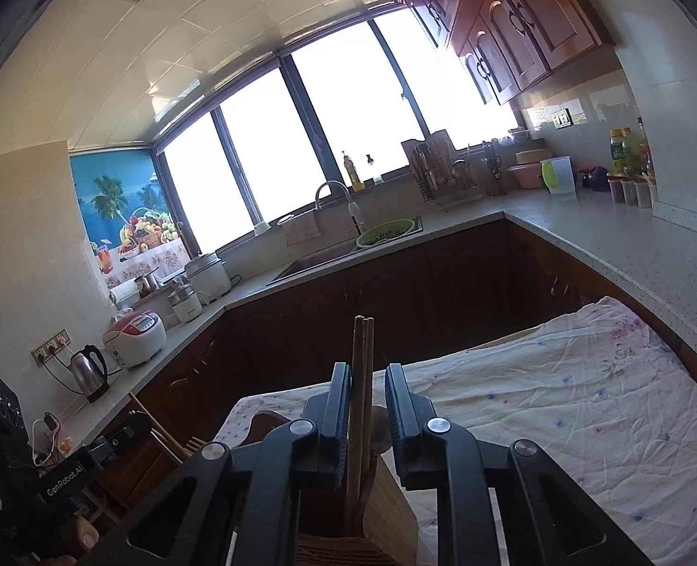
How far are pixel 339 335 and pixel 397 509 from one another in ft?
3.993

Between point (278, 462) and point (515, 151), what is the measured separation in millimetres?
1778

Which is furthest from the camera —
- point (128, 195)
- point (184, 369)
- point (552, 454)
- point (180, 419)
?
point (128, 195)

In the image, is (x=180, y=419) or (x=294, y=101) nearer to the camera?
(x=180, y=419)

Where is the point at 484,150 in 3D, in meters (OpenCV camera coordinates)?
(0.710, -0.715, 1.308)

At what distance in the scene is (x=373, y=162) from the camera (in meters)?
1.745

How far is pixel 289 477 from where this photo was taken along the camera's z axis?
59mm

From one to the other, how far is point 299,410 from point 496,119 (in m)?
1.915

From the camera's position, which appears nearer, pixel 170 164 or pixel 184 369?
pixel 184 369

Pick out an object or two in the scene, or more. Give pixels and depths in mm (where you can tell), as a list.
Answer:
- holder [384, 529]: 144 mm
- kettle [90, 369]

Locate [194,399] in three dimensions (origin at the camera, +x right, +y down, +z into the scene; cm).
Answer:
(-69.7, 51.0, 108.7)

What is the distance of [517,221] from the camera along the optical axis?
87.9cm

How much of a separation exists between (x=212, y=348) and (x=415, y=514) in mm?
1318

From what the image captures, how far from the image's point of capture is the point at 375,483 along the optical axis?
15.8cm

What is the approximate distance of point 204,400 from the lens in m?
1.137

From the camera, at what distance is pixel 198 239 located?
223.9 centimetres

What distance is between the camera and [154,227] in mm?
1876

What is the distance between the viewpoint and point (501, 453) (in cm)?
6.5
